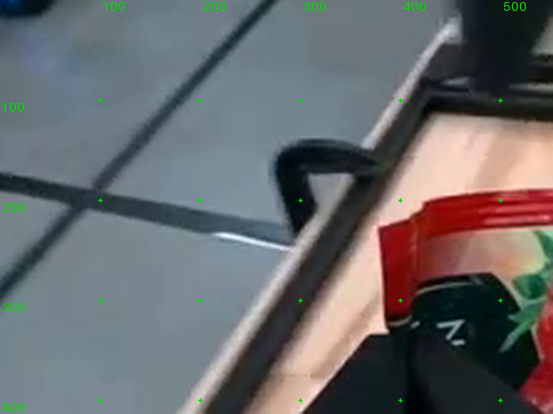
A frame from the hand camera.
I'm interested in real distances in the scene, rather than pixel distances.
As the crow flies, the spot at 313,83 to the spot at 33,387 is 119 centimetres.
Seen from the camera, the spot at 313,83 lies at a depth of 243 centimetres.
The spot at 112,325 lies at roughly 187 centimetres from the camera.
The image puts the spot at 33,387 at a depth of 180 centimetres.
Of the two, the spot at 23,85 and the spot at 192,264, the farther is the spot at 23,85.
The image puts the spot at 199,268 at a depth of 194 centimetres.
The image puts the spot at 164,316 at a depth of 185 centimetres.
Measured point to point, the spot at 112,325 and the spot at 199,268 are 24 centimetres apart.
